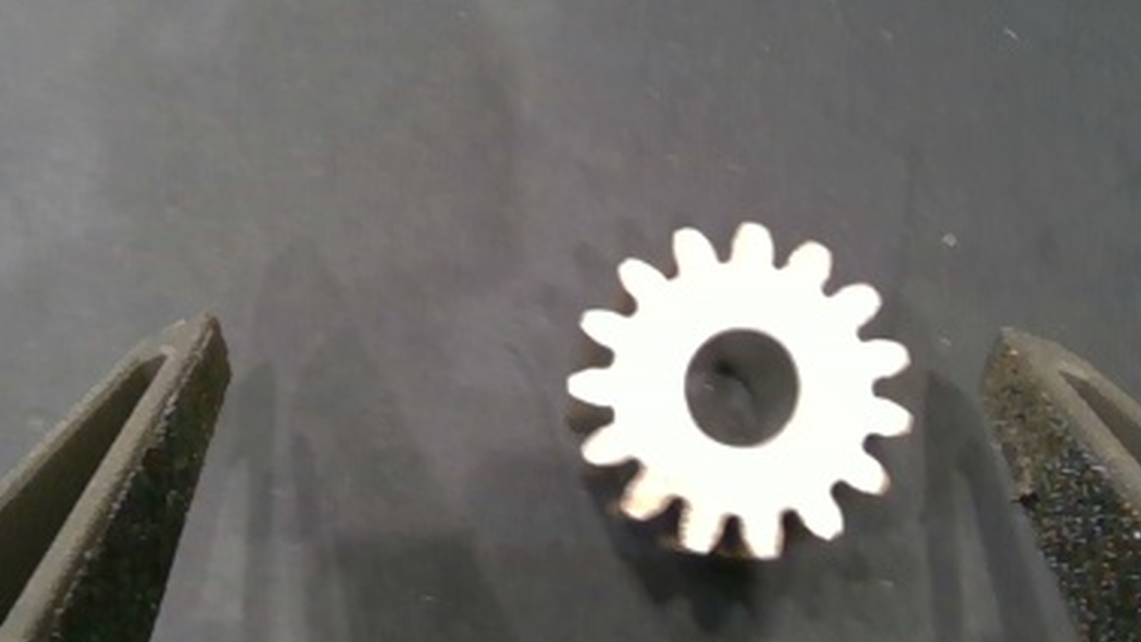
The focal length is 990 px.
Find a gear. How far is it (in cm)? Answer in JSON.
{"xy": [736, 301], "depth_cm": 13.0}
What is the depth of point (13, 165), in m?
0.156
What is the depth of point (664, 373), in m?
0.128
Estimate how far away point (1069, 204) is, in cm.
15.5
